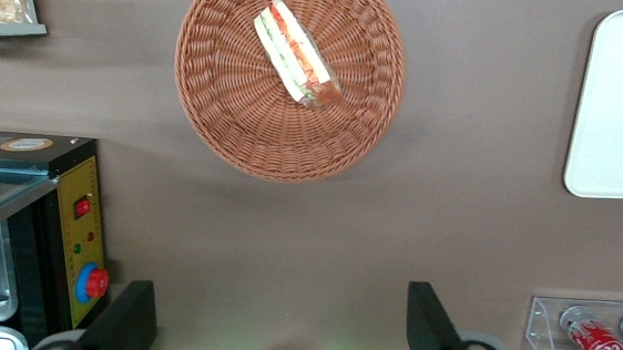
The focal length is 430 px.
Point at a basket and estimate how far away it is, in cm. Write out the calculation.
Pixel: (238, 105)
Endpoints: (175, 65), (404, 65)
Span in the image = 404 - 175 = 229 px
Real span ~ 29.0 cm
Distance = focal length * real span / span in the image = 430 * 29.0 / 229 = 54.5 cm
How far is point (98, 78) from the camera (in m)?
0.610
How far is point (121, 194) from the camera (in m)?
0.661
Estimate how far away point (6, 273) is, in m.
0.568
